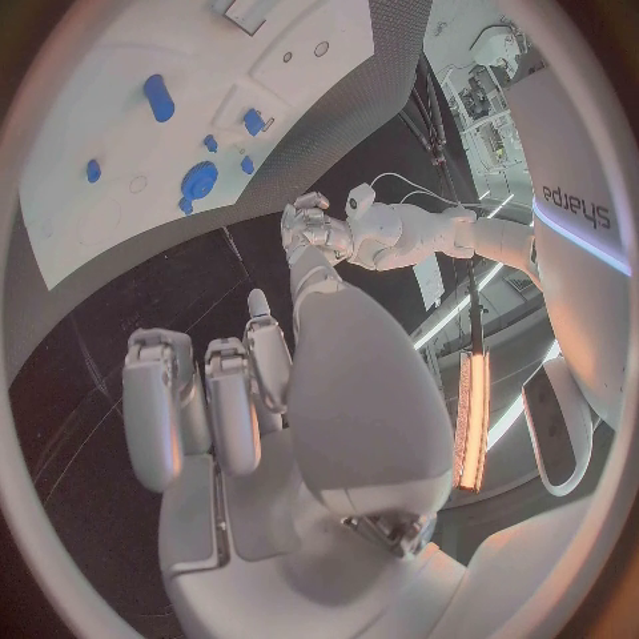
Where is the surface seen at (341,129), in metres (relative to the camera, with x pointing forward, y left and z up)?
(0.385, -0.076, 0.417)

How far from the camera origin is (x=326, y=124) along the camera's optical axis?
32.8cm

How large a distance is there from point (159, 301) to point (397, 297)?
1.360 metres

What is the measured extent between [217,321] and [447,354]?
3399mm

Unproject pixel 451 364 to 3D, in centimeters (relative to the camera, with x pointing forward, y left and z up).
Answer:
(250.4, -236.6, -62.2)

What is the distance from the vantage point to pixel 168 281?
2.151 feet

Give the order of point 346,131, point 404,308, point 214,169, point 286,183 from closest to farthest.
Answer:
point 214,169 → point 346,131 → point 286,183 → point 404,308

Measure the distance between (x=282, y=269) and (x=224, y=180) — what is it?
74.9 centimetres

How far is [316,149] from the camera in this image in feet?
1.389

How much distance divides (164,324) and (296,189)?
0.734 meters

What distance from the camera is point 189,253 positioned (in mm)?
736

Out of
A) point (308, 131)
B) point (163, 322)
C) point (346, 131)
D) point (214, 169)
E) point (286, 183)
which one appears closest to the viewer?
point (214, 169)

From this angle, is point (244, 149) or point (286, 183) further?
point (286, 183)

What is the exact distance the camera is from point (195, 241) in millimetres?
750

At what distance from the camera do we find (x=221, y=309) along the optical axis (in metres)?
0.857

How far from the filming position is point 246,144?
9.30 inches

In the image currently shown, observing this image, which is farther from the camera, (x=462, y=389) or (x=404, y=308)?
(x=404, y=308)

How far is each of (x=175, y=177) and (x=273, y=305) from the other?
2.919 feet

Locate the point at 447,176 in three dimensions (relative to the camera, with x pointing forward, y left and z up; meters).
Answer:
(0.495, -0.519, 0.443)

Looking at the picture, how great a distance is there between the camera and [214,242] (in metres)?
0.859

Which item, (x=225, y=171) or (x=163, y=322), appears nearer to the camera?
(x=225, y=171)

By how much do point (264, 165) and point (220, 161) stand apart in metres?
0.137

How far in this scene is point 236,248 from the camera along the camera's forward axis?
979 mm
